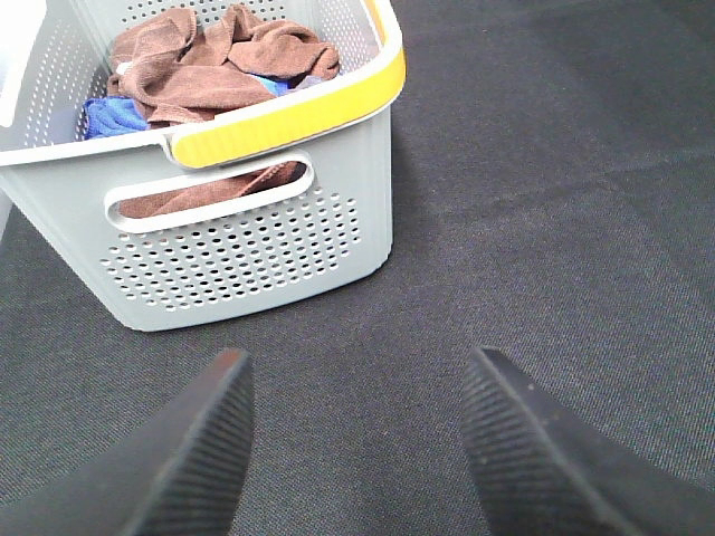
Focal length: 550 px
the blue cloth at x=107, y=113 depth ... 49.1 centimeters
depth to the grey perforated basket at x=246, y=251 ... 37.1 centimeters
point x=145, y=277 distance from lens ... 37.3 centimeters
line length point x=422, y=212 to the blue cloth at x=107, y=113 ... 29.2 centimeters
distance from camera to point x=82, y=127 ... 49.3 centimeters
